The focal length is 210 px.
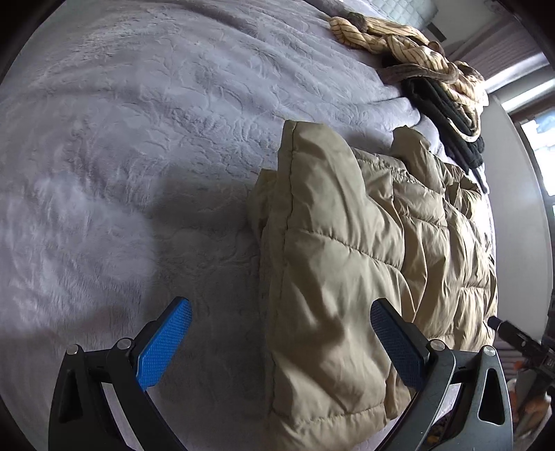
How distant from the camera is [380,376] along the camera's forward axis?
0.118 metres

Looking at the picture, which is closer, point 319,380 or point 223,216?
point 319,380

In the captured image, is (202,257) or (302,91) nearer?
(202,257)

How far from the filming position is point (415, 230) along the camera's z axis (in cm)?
16.3

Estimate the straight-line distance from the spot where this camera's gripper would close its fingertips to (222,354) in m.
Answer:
0.073

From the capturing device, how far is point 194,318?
0.143m

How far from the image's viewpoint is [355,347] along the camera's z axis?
4.35 inches

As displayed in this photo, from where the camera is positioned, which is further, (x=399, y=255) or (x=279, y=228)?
(x=399, y=255)

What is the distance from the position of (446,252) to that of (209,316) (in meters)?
0.228

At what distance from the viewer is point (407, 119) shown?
334 mm

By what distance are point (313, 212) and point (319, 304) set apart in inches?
1.92

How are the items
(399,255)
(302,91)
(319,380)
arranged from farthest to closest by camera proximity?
(302,91)
(399,255)
(319,380)

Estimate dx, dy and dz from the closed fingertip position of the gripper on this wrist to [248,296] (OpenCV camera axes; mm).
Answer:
(-23, 14, 36)

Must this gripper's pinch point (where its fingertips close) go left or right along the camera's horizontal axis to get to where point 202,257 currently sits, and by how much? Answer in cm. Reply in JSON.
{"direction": "left", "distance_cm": 5.8}

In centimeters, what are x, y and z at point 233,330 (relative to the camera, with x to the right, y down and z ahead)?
(-3.5, 7.4, 15.4)

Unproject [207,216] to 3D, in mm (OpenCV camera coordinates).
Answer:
(-57, -16, 165)

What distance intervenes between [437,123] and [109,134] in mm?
651

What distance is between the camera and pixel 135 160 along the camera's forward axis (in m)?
0.144

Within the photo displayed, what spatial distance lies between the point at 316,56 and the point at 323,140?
0.296 m

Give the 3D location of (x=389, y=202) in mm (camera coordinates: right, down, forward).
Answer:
(96, -29, 167)

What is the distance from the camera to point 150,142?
15.2cm

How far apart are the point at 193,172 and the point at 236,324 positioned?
128mm

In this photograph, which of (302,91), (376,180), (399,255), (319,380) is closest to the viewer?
(319,380)

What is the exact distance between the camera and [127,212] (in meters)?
0.136

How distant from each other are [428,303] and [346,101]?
0.987ft

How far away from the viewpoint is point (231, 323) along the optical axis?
6.08 inches

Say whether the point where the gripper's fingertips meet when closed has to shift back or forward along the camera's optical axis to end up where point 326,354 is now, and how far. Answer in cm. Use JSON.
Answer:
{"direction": "back", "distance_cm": 2.9}
